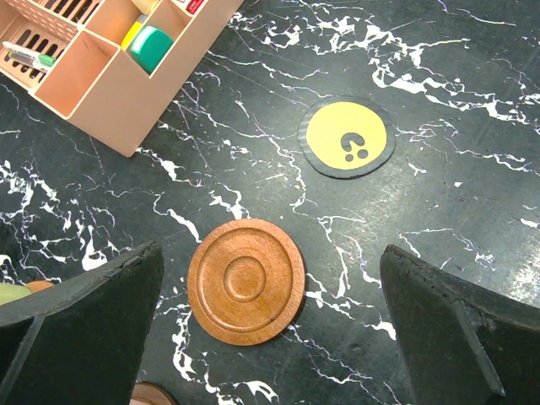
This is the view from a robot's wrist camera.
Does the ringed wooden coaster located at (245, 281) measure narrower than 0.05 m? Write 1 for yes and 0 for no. 0
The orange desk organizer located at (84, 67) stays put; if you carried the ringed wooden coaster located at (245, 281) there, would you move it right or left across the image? left
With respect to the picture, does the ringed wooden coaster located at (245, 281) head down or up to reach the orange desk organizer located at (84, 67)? up
